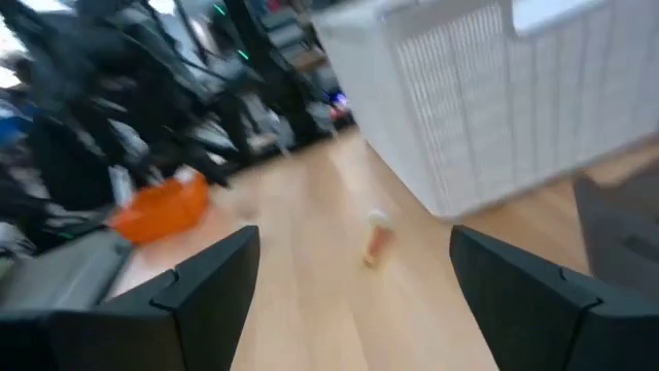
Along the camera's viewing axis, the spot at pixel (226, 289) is 79 millimetres out.
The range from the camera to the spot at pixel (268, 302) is 344 millimetres.
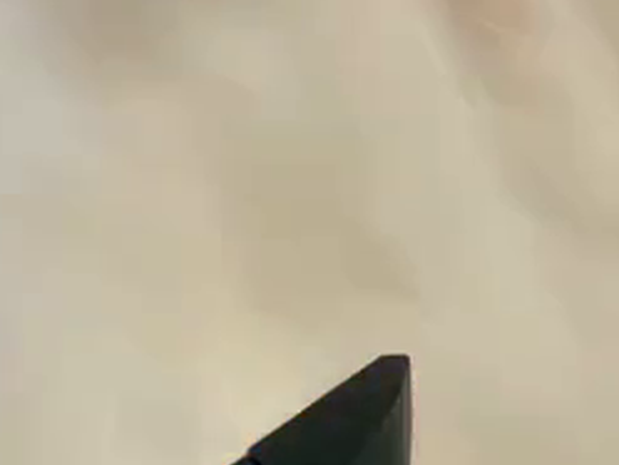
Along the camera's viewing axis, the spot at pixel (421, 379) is 255 millimetres out.
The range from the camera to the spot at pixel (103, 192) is 295 millimetres.
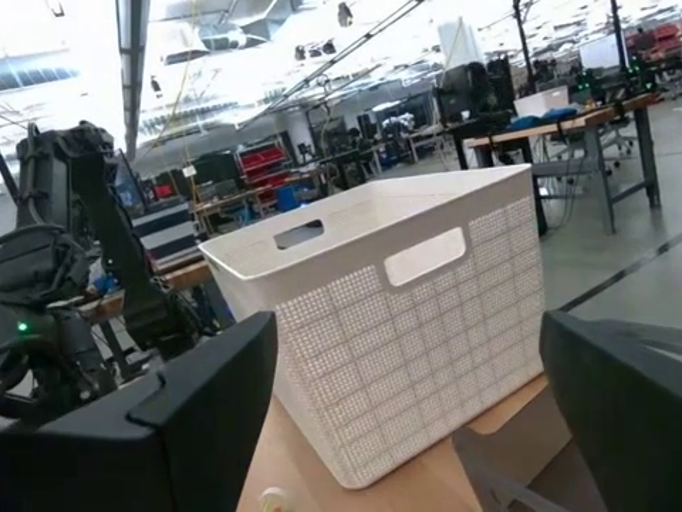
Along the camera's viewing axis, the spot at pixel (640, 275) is 2373 millimetres out.
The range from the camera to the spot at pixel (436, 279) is 396 millimetres.
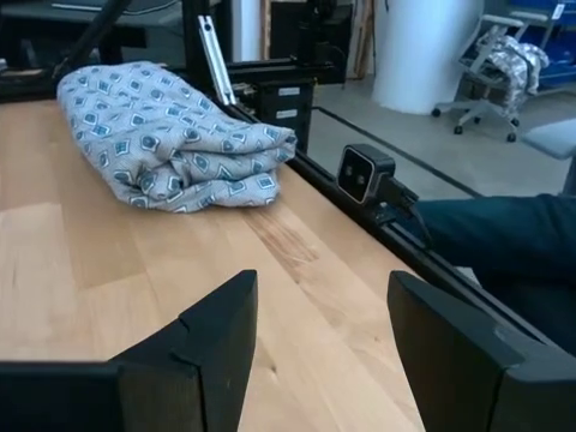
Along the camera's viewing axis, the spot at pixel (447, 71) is 3013 millimetres out.
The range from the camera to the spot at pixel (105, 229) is 322 millimetres.
